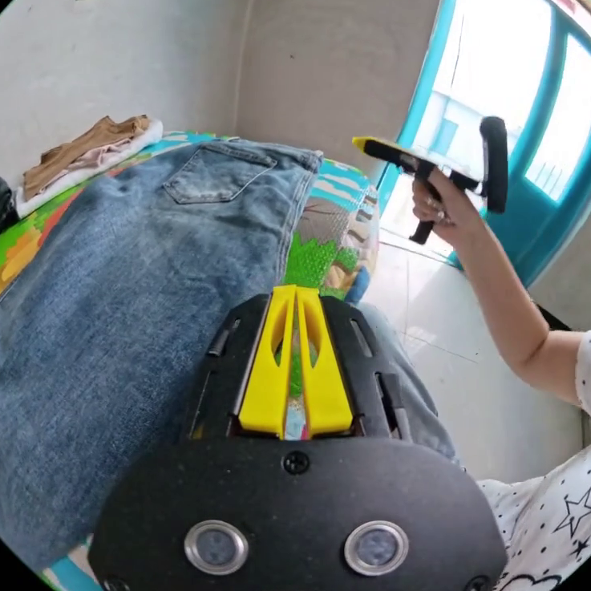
Looking at the point at <378, 111> and the point at <241, 269>, the camera sits closer to the point at <241, 269>.
The distance from the camera to the point at <232, 382> is 7 centimetres.
The distance between the lens and the point at <329, 212> is 40 centimetres.
The scene depth at the point at <247, 134> is 144 centimetres.
The direct distance between the point at <232, 382> and the point at <362, 428> works out to 4 centimetres.
